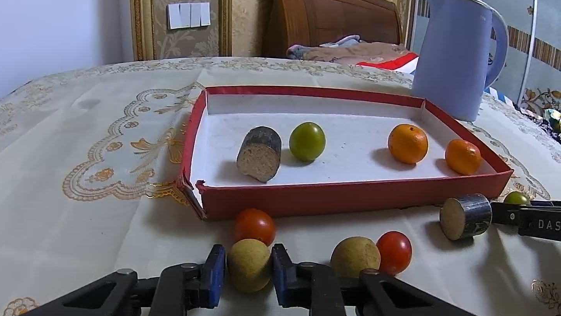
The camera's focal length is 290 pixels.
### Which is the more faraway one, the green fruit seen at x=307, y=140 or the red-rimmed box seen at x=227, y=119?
The red-rimmed box.

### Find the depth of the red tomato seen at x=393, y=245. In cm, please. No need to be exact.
16 cm.

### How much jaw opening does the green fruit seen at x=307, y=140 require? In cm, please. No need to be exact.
4 cm.

